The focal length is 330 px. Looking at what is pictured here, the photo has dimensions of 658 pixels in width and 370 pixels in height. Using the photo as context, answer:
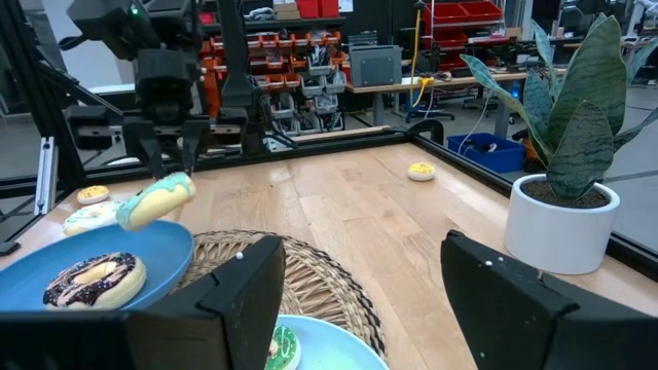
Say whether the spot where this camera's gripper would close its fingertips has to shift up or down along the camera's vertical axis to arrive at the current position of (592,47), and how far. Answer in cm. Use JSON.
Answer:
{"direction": "up", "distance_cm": 11.8}

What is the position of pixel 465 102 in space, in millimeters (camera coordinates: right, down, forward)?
(1527, -988, 3816)

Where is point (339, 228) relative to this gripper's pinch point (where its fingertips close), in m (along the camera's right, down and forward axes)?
(0.000, 0.036, 0.342)

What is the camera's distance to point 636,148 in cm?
277.9

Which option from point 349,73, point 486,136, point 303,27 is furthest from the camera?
point 486,136

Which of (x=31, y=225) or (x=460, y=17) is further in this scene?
(x=460, y=17)

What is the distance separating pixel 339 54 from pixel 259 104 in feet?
5.720

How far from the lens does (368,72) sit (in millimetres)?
2243

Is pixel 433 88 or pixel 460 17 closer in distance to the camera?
pixel 433 88

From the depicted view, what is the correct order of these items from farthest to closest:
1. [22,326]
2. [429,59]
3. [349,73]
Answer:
1. [429,59]
2. [349,73]
3. [22,326]

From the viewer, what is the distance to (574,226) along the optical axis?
0.317m

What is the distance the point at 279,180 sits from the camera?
62.9 centimetres

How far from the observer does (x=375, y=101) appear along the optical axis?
8.306 ft

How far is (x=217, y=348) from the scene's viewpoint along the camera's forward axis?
2.23 inches

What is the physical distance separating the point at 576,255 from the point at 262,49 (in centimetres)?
209.1

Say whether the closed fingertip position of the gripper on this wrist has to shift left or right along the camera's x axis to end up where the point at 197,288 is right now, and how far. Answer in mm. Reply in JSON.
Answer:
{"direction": "left", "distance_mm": 37}

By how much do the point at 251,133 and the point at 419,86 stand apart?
184.8 centimetres

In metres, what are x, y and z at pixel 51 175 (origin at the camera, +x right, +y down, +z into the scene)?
(-0.498, -0.023, 0.586)

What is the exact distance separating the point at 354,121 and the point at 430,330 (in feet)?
9.669

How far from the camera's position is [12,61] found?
54.7 cm

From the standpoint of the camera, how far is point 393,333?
11.21 inches

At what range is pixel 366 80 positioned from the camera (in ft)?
7.427

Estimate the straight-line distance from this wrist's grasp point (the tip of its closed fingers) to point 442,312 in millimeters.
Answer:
234

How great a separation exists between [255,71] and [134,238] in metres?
1.963

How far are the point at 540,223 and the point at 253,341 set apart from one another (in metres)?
0.345

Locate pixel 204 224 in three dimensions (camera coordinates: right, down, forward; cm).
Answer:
(-18.8, 5.3, 48.7)

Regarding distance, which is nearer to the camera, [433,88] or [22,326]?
[22,326]
